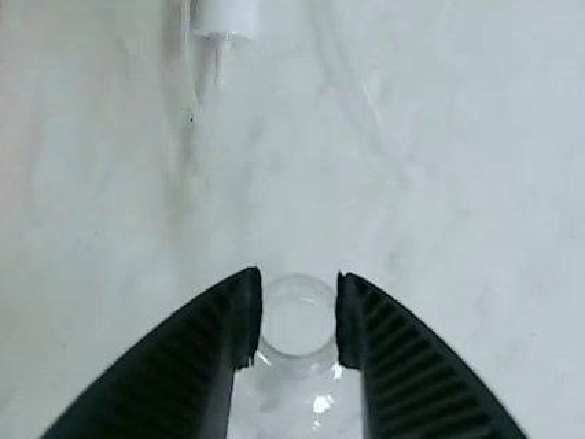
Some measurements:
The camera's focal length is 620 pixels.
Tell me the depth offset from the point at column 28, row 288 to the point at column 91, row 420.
-155 millimeters
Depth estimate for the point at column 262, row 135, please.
251 millimeters
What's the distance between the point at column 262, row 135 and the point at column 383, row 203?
59 millimeters
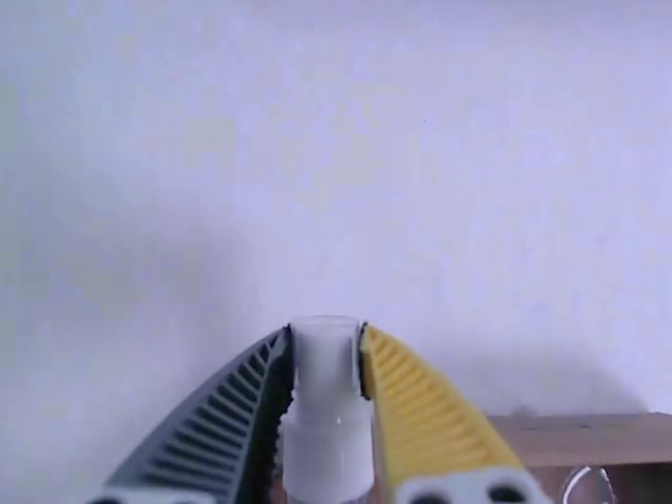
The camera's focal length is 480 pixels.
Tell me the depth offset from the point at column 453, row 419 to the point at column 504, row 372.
97 millimeters
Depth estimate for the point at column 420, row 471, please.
83 millimeters
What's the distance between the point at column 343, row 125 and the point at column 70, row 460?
162 millimeters
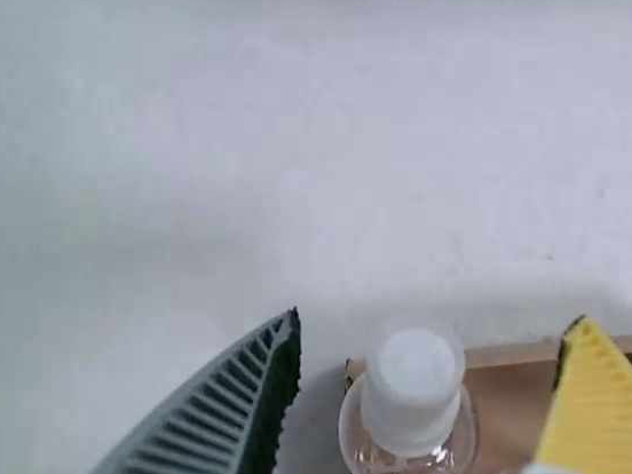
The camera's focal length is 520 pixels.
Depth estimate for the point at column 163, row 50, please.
225 millimeters
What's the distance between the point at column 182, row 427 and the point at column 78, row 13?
201 millimeters
